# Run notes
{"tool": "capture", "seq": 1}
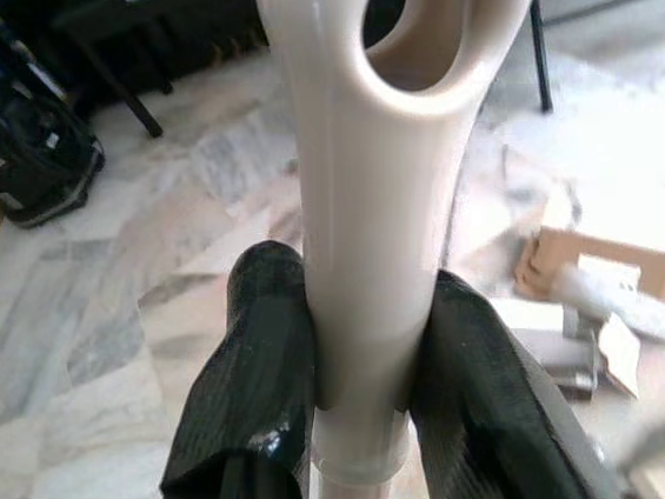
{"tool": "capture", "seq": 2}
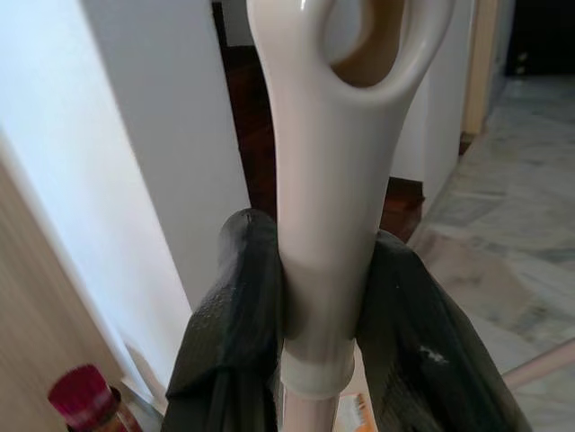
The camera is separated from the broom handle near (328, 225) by 67mm.
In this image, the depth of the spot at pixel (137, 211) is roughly 428mm.
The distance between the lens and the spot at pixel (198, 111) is 405mm.
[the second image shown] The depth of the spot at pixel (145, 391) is 907mm.
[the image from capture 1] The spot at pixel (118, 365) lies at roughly 1034mm from the camera.
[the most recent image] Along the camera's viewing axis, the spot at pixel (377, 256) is 76mm out.
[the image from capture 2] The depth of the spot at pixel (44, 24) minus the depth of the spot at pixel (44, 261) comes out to -412mm.
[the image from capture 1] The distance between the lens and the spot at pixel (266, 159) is 1294mm.
